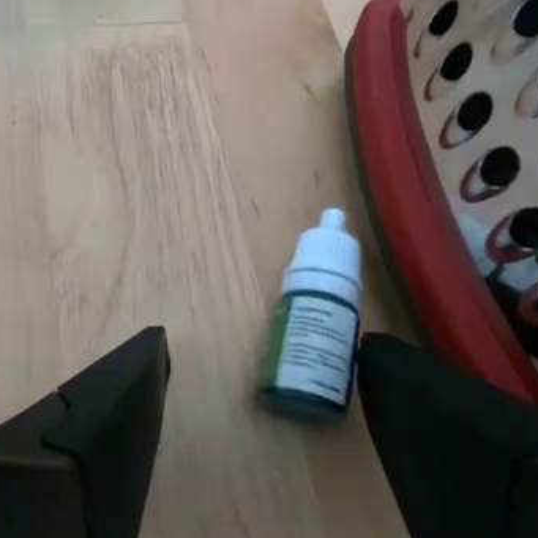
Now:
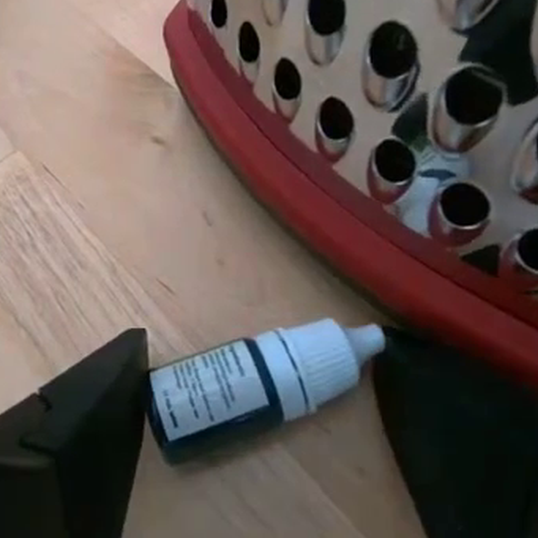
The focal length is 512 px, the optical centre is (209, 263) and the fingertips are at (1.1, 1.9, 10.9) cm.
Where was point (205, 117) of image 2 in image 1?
[361, 100]
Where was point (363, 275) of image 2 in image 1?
[419, 285]
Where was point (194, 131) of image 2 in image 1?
[341, 103]
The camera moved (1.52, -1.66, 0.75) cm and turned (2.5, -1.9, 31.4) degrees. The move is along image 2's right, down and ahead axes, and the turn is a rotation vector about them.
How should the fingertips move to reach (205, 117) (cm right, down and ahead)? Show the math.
Same point in image 1: (361, 100)
Lens distortion: small
Without the rotation = (361, 100) rotated by (-2.5, 1.9, -31.4) degrees = (275, 63)
Parallax in x = 275 - 205 = 70 px
Pixels from centre = 275 - 209 = 66 px
Depth = (focal length * move right - pixels from centre * move ahead) / parallax = (512 * 1.52 - 66 * 0.75) / 70 = (778.24 - 49.5) / 70 = 728.74 / 70 = 10.4 cm
Right of the camera = (x - centre x) * depth / focal length = (205 - 209) * 10.4 / 512 = -0.1 cm
Down from the camera = (y - centre y) * depth / focal length = (117 - 263) * 10.4 / 512 = -3.0 cm
Offset = (right, down, depth) - fingertips = (-0.1, -3.0, 10.4) - (1.1, 1.9, 10.9) = (-1.2, -4.9, -0.5) cm
Is that point where the fingertips would close? no
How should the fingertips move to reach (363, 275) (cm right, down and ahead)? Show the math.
Same point in image 1: (419, 285)
Lens distortion: small
Without the rotation = (419, 285) rotated by (-2.5, 1.9, -31.4) degrees = (424, 188)
Parallax in y = 188 - 275 = -87 px
Pixels from centre = 188 - 263 = -75 px
Depth = (focal length * move down - pixels from centre * move ahead) / parallax = (512 * (-1.66) - (-75) * 0.75) / (-87) = (-849.92 - (-56.25)) / (-87) = -793.67 / (-87) = 9.1 cm
Right of the camera = (x - centre x) * depth / focal length = (363 - 209) * 9.1 / 512 = 2.7 cm
Down from the camera = (y - centre y) * depth / focal length = (275 - 263) * 9.1 / 512 = 0.2 cm
Offset = (right, down, depth) - fingertips = (2.7, 0.2, 9.1) - (1.1, 1.9, 10.9) = (1.6, -1.7, -1.8) cm
Is that point where the fingertips would close? no
